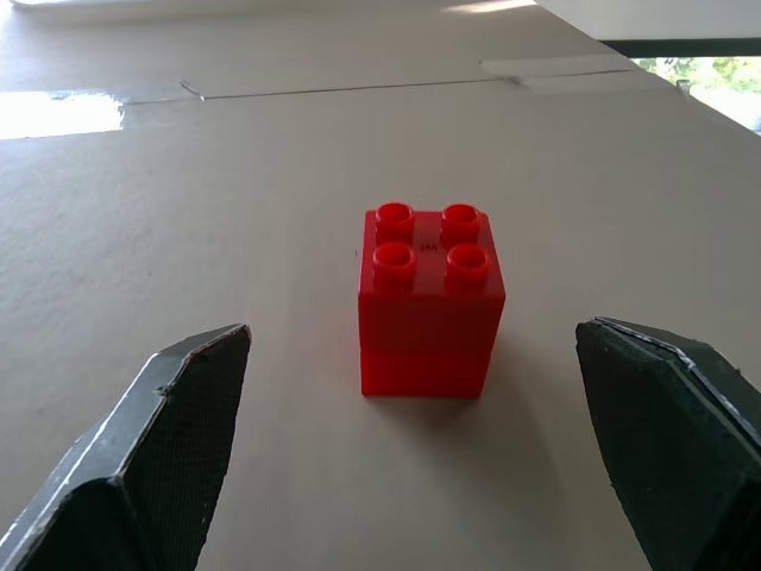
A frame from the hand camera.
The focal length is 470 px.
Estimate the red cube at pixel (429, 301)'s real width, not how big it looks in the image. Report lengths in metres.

About 0.032 metres

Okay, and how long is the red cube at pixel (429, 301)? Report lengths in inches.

About 1.9 inches

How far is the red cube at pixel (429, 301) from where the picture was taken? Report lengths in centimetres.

About 10.5 centimetres

